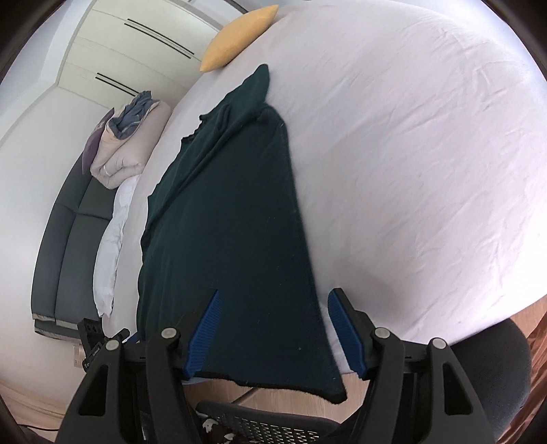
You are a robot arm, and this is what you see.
Operator: Is a dark green knit garment in the frame? (yes/no)
Robot: Yes.
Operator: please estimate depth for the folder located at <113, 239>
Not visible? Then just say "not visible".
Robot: not visible
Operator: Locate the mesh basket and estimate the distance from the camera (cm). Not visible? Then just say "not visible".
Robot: not visible
Operator: between pixel <114, 330> and pixel <177, 254> which is further from camera
Robot: Pixel <114, 330>.
Operator: What's the as-the-crow-flies distance from pixel <151, 123> to pixel <192, 285>?
Robot: Roughly 151.6 centimetres.
Operator: Find a white bed. Give the pixel, then the depth in cm. Not visible? Then just say "not visible".
Robot: <411, 154>, 11.2 centimetres
